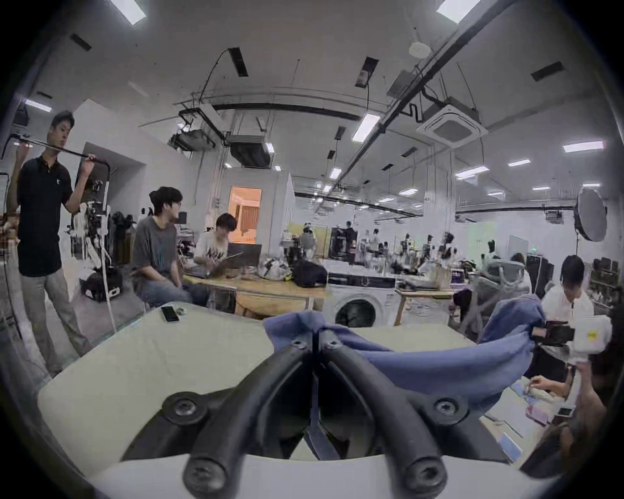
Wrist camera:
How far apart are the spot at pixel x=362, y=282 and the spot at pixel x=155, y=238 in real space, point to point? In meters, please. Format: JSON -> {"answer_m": 1.63}
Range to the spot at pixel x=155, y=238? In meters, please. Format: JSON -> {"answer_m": 1.08}
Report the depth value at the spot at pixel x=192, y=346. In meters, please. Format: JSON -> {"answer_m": 0.61}
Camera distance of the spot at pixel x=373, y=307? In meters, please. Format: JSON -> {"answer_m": 1.42}
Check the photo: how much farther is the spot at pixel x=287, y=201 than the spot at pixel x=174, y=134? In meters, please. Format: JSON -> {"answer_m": 2.98}
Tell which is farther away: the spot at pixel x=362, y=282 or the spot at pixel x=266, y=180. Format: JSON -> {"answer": "spot at pixel x=266, y=180"}
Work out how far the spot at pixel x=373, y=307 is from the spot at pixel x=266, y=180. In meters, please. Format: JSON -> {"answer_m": 5.65}
